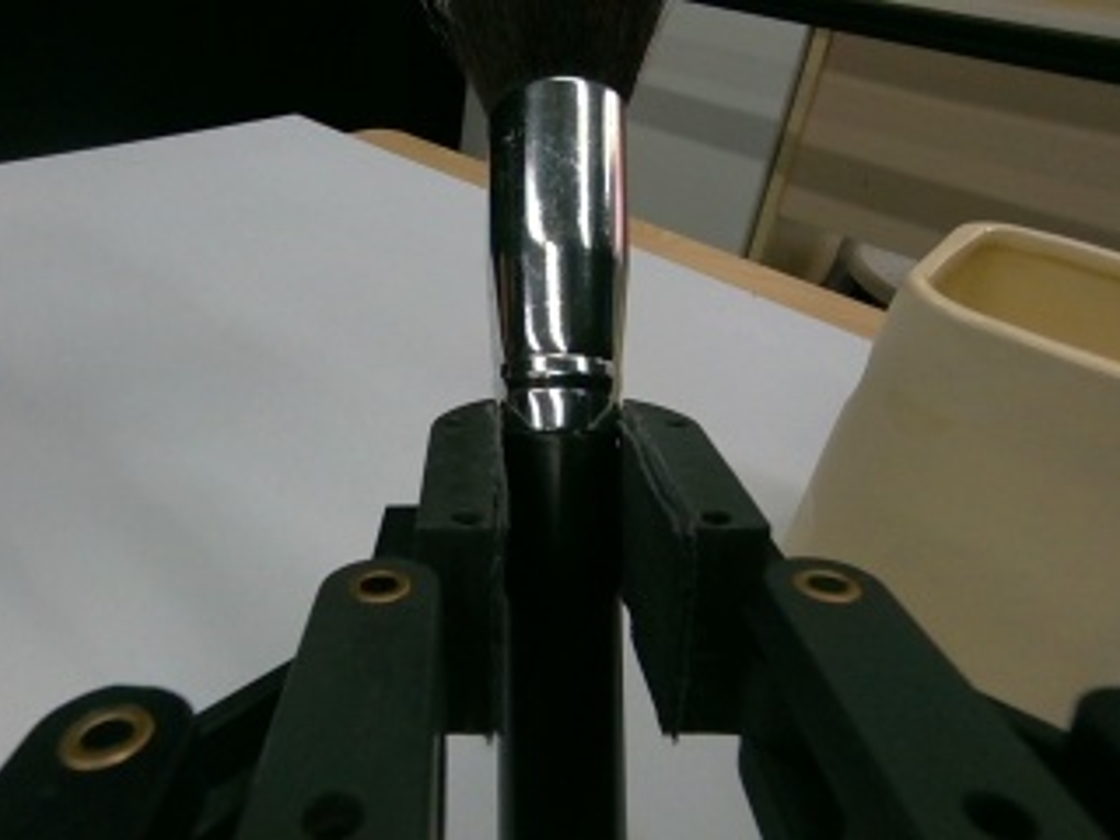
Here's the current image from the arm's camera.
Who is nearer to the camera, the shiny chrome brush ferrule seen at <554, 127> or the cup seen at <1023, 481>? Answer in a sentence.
Between the shiny chrome brush ferrule seen at <554, 127> and the cup seen at <1023, 481>, the one more in the foreground is the shiny chrome brush ferrule.
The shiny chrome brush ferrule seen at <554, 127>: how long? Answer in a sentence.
The maximum extent of the shiny chrome brush ferrule seen at <554, 127> is roughly 41 millimeters.
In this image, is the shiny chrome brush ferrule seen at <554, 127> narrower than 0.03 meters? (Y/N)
Y
